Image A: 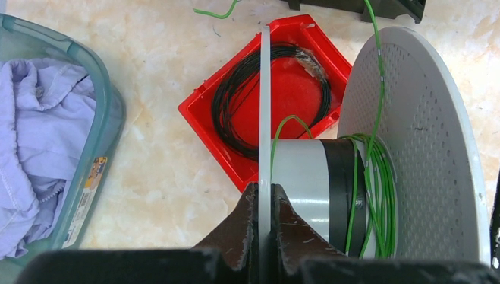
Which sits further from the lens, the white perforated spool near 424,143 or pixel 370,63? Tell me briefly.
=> The more distant is pixel 370,63.
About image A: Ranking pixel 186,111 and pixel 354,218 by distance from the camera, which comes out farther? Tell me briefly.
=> It would be pixel 186,111.
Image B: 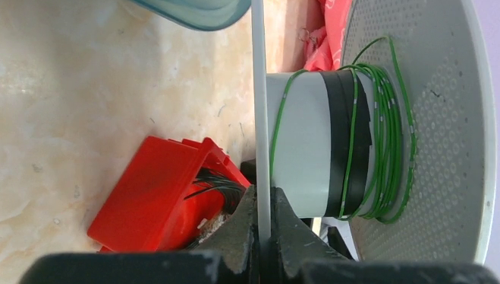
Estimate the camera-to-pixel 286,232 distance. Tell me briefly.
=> Maybe 9 cm.
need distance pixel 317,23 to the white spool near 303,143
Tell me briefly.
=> It comes to 48 cm.
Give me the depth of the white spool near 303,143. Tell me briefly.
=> Maybe 15 cm.
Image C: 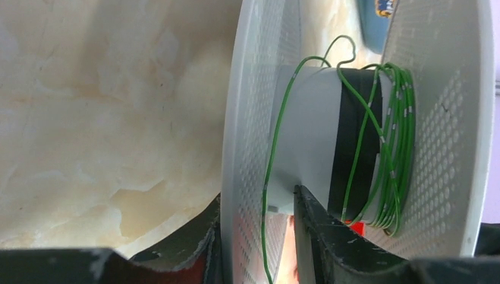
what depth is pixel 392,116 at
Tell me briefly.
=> Somewhere near 15 cm.
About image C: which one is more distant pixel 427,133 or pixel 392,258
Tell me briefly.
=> Pixel 427,133 is the farther one.
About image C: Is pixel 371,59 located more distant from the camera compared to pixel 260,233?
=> yep
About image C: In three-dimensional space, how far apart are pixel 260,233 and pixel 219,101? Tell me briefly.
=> 9 cm
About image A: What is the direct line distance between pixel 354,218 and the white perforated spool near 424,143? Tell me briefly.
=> I'd say 5 cm.
